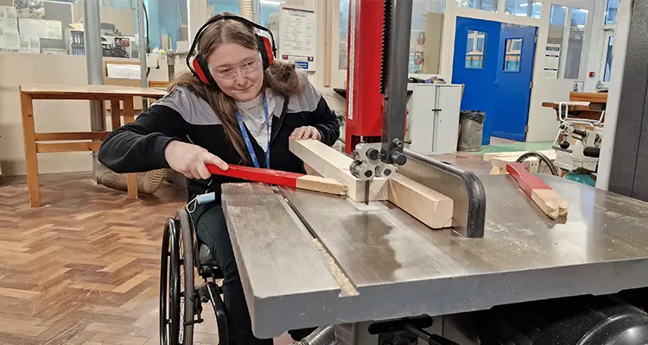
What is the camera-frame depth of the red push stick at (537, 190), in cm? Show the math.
Opposite edges: (510, 162), (566, 217)
Actual size parallel to the image plane ≈ 16.7 cm
Size in pixels = √((566 - 510)² + (217 - 162)²) = 78 px
Focal length ≈ 480 px
Depth = focal length × actual size / size in pixels = 480 × 16.7 / 78 = 102.8 cm
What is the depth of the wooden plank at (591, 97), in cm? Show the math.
Opposite edges: (569, 96), (607, 97)
Actual size parallel to the image plane ≈ 39.7 cm
Size in pixels = √((607 - 569)² + (97 - 96)²) = 38 px
Depth = focal length × actual size / size in pixels = 480 × 39.7 / 38 = 501.5 cm
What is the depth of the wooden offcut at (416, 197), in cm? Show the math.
Opposite edges: (387, 187), (452, 218)
Actual size parallel to the image plane ≈ 13.2 cm
Size in pixels = √((452 - 387)² + (218 - 187)²) = 72 px
Depth = focal length × actual size / size in pixels = 480 × 13.2 / 72 = 88.0 cm
